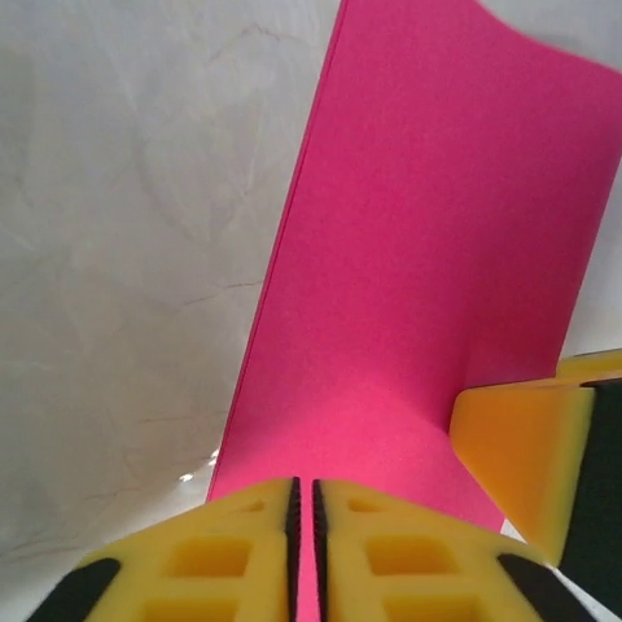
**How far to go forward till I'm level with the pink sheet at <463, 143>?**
0.053 m

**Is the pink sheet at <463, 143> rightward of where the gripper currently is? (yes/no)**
yes

